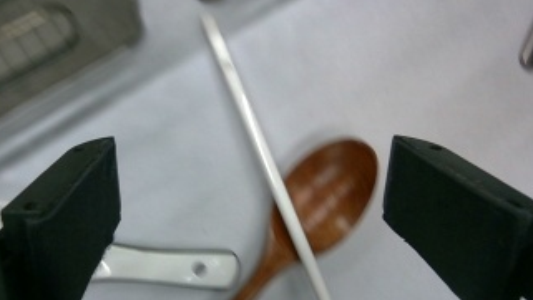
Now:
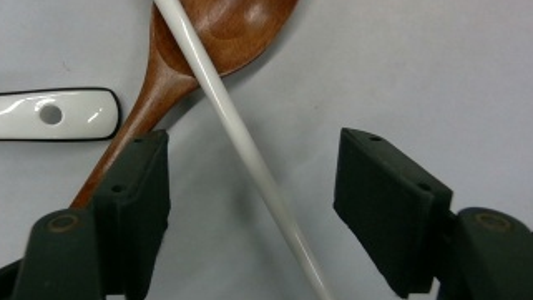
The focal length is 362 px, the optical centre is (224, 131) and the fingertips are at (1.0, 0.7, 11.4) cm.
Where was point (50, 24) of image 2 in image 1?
[201, 202]
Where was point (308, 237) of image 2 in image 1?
out of view
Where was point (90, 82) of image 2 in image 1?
[223, 246]
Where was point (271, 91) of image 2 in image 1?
[341, 267]
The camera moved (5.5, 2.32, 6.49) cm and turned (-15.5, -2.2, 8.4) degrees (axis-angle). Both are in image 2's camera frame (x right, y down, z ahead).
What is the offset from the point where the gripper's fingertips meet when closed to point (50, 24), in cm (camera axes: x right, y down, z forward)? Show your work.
Match in image 1: (201, 202)
Lens distortion: small
Corrected for the turn = (201, 202) rotated by (15.5, 2.2, -8.4) degrees = (219, 105)
Parallax in x = 219 - 50 = 169 px
Pixels from centre = 219 - 224 = -5 px
Depth = (focal length * move right - pixels from centre * move ahead) / parallax = (362 * 5.5 - (-5) * 6.49) / 169 = (1991 - (-32.45)) / 169 = 2023.45 / 169 = 12.0 cm
Right of the camera = (x - centre x) * depth / focal length = (50 - 224) * 12.0 / 362 = -5.8 cm
Down from the camera = (y - centre y) * depth / focal length = (24 - 131) * 12.0 / 362 = -3.5 cm
Offset = (right, down, depth) - fingertips = (-5.8, -3.5, 12.0) - (1.0, 0.7, 11.4) = (-6.8, -4.2, 0.6) cm
If I closed now, would that point be between the fingertips? no
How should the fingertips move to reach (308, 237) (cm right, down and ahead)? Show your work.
Match in image 1: out of view, so can't triangulate
Estimated depth ~ 12.7 cm
Right of the camera = (x - centre x) * depth / focal length = (308 - 224) * 12.7 / 362 = 2.9 cm
Down from the camera = (y - centre y) * depth / focal length = (237 - 131) * 12.7 / 362 = 3.7 cm
Offset = (right, down, depth) - fingertips = (2.9, 3.7, 12.7) - (1.0, 0.7, 11.4) = (1.9, 3.0, 1.3) cm
If I closed now, would that point be between the fingertips? no
